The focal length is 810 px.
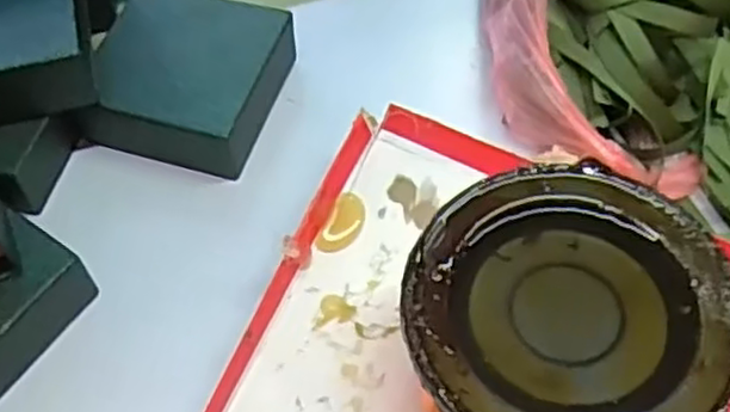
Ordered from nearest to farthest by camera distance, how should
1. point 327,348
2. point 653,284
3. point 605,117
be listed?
point 653,284, point 327,348, point 605,117

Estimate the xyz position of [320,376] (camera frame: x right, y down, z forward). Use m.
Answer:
(-0.020, 0.075, 0.351)

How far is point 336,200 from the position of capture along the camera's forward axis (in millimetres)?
387

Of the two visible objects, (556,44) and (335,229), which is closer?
(335,229)

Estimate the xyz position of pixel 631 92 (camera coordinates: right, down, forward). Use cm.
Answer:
(13.0, -5.5, 41.7)

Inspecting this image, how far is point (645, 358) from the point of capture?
0.287 meters

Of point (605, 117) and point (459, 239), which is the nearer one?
point (459, 239)

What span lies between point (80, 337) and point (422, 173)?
183 mm

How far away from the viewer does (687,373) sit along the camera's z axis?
282mm

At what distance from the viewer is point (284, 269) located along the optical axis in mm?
359

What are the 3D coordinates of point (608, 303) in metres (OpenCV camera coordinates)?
(0.087, 0.036, 0.300)

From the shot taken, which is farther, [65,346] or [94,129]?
[94,129]

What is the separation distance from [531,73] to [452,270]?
0.155m

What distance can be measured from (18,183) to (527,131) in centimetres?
25.8

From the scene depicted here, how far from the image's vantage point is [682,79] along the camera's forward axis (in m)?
0.440

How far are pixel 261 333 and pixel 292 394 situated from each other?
0.097ft

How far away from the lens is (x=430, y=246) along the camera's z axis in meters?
0.302

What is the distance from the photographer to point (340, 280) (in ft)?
1.226

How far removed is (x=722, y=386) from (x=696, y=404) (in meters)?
0.011

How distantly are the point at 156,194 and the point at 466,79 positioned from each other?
0.190m

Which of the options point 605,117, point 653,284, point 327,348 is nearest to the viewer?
point 653,284

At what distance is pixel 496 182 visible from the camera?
31.5cm

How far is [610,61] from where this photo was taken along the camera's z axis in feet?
1.381
